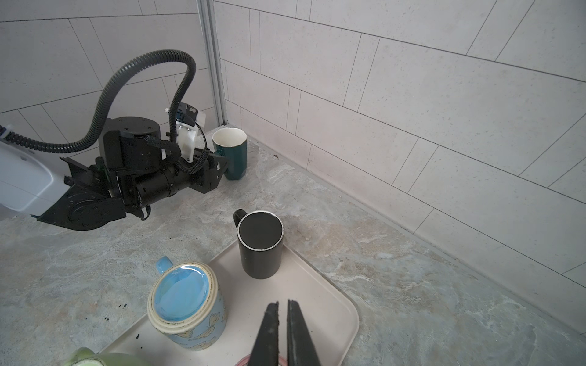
The camera is separated from pixel 511,196 by 36.3 cm.
When pixel 65,240 and pixel 191,332 are compared by distance to the camera, the closer is pixel 191,332.
Of pixel 507,78 and pixel 330,201, the one farther from the camera is pixel 330,201.
The 3D distance between pixel 276,235 and pixel 330,201 comes to 25.0 cm.
Depth comparison of pixel 276,235 and pixel 226,174: the farther is pixel 226,174.
The real-world distance between pixel 191,332 and pixel 507,78 is approximately 54.4 cm.
